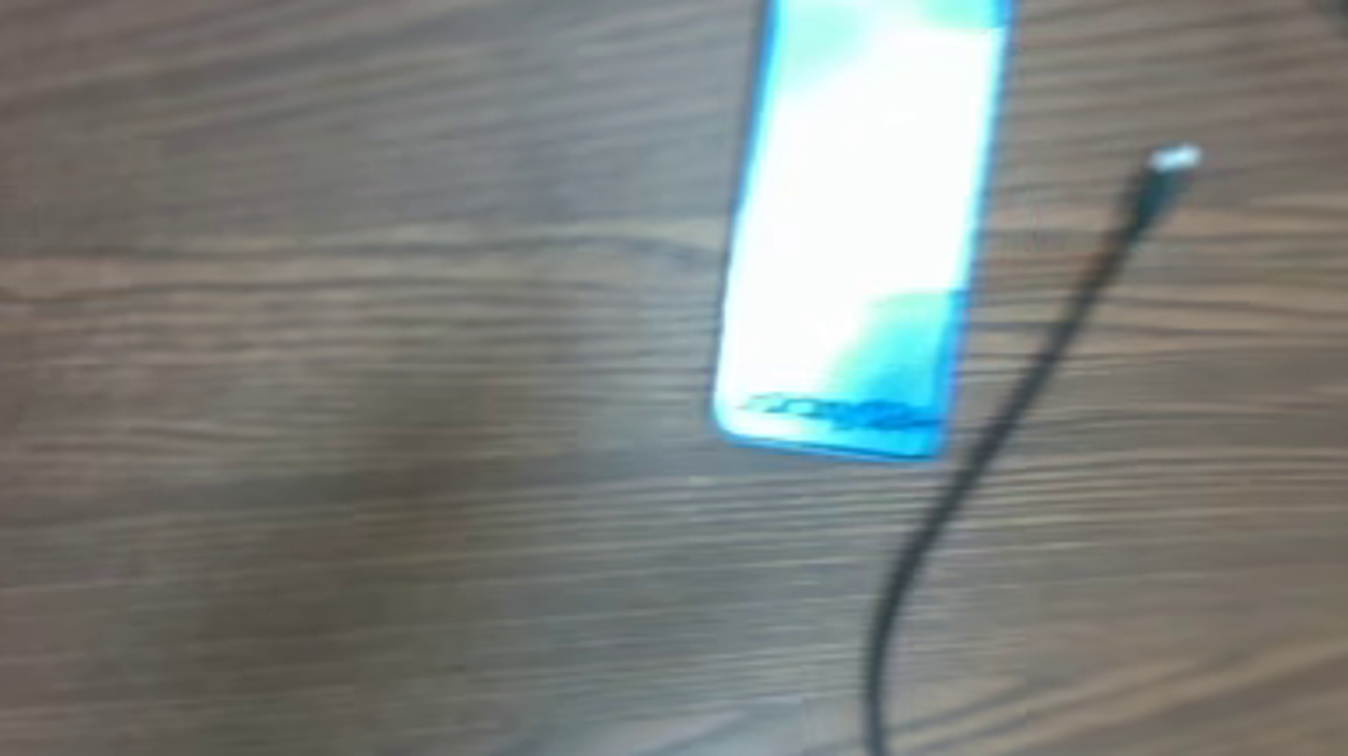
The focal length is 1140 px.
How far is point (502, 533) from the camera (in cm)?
36.5
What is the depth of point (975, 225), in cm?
37.7
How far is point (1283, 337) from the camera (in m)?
0.41
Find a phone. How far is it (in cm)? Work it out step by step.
Location: (891, 15)
Edge pixels: (744, 181), (980, 214)
Apparent size = sqrt((980 - 744)^2 + (214 - 181)^2) = 238 px
Physical size: about 7.9 cm
Distance from the camera = focal length * physical size / apparent size = 1140 * 7.9 / 238 = 37.8 cm
